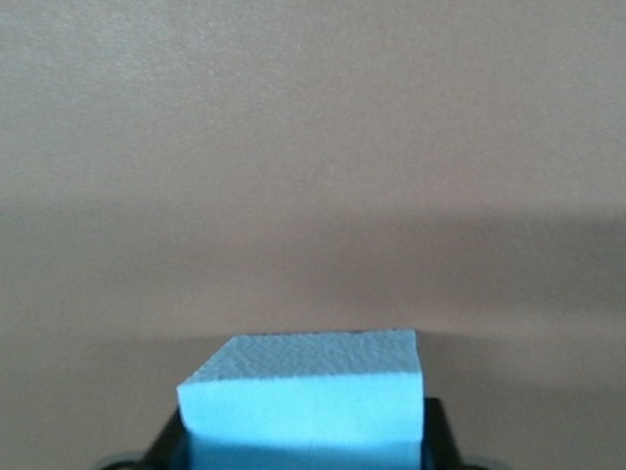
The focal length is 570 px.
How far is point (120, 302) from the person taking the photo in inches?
7.56

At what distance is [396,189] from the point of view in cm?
17.5

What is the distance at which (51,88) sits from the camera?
183 millimetres

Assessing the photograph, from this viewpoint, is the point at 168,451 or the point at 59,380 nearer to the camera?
the point at 168,451

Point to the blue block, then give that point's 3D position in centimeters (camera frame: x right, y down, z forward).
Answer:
[308,444], at (-0.1, 5.0, 13.5)

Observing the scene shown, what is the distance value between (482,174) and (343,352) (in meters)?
0.07

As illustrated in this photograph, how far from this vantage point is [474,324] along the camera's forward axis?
0.586 feet

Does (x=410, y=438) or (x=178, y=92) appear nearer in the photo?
(x=410, y=438)

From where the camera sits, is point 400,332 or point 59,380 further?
point 59,380

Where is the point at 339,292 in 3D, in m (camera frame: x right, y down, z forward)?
(0.009, 0.018, 0.182)

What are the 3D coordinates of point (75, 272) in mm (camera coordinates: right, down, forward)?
(-78, 12, 192)

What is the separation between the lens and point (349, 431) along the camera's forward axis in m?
0.13

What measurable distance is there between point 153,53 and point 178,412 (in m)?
0.11

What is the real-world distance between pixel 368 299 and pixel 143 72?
0.10m

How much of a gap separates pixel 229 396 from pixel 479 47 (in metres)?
0.12

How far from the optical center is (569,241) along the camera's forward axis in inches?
6.73

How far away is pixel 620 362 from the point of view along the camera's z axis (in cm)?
17.5

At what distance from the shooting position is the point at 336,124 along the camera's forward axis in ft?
0.57
